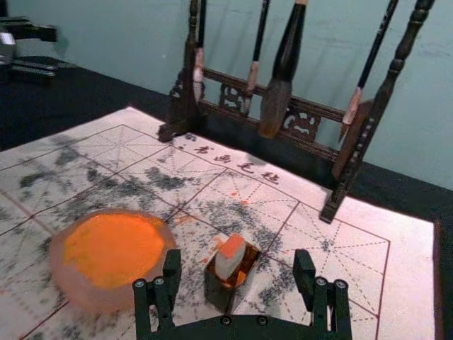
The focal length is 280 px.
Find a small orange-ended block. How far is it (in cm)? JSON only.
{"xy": [230, 254], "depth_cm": 16.2}
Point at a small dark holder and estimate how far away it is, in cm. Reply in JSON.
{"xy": [219, 290], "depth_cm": 19.1}
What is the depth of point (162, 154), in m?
0.385
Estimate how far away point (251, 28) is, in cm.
44.0
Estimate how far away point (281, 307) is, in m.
0.217
